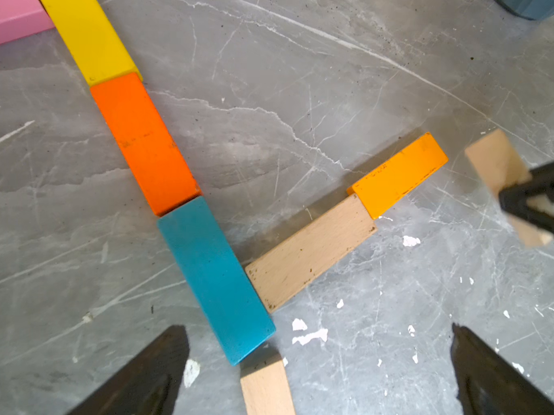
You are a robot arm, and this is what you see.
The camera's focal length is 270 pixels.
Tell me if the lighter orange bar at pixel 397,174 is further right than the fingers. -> Yes
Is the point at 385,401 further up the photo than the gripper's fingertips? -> No
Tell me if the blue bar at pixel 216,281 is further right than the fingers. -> No
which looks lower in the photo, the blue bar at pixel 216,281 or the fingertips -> The fingertips
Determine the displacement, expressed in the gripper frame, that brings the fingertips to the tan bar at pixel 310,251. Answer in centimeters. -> Left by 0.2 centimeters, down by 2.6 centimeters and forward by 7.8 centimeters
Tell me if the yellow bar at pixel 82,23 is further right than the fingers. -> No
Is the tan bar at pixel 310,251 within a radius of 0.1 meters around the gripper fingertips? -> Yes
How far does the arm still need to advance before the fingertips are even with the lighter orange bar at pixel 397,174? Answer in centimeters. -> 12.7 centimeters
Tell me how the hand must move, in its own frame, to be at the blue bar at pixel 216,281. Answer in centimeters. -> Left by 5.8 centimeters, down by 3.0 centimeters and forward by 5.7 centimeters
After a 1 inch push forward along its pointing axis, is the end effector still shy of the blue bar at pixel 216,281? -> Yes
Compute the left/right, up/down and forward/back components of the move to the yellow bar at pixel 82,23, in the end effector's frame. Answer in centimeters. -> Left by 15.4 centimeters, up by 9.9 centimeters and forward by 14.4 centimeters
